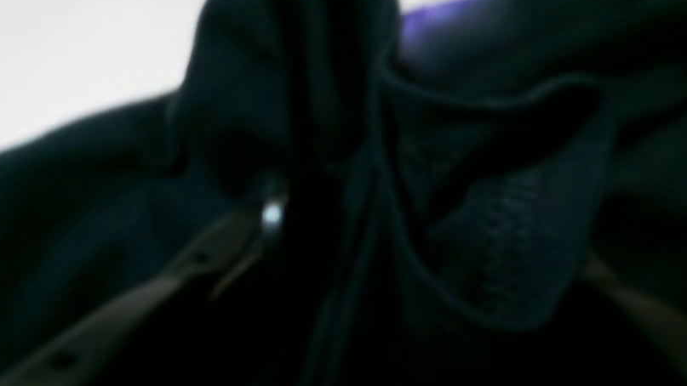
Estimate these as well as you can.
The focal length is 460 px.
What's farther from the viewpoint: point x=82, y=184 or point x=106, y=89? Answer: The farther one is point x=106, y=89.
Say the depth of point x=157, y=77. A rough figure will do. Answer: Roughly 8 in from the viewpoint.
So how far away from us is point x=145, y=157 in this picture? A rough figure will do. Answer: It's 6 in away.
please estimate depth for point x=623, y=173
A rough figure will do. Answer: Close to 7 in.
Find out if point x=106, y=200 is farther than 9.7 in from the camera Answer: no
How far is point x=106, y=200 away from point x=59, y=275? A rough figure will do. Answer: Best guess: 1 in.
Estimate depth: point x=59, y=275. A rough figure will do. Answer: 6 in.
